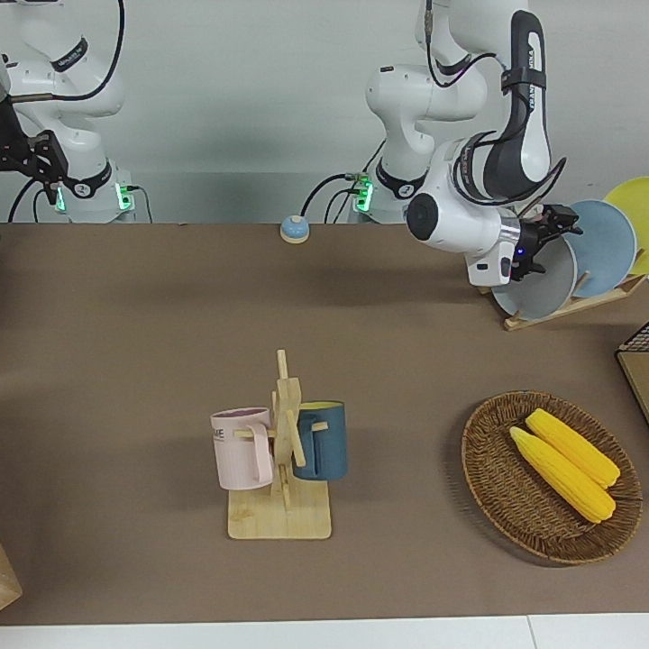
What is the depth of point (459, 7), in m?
0.818
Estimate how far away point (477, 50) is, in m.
0.821
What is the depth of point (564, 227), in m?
0.959
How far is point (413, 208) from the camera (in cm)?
86.0
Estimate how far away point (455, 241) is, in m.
0.848
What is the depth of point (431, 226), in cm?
83.2
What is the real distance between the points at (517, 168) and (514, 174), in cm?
0.9
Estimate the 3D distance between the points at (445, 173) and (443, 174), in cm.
0.3
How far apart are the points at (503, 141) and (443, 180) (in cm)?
9.8
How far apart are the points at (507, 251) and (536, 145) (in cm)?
18.7
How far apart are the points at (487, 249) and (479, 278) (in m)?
0.059
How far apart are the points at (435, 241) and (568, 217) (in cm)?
27.7
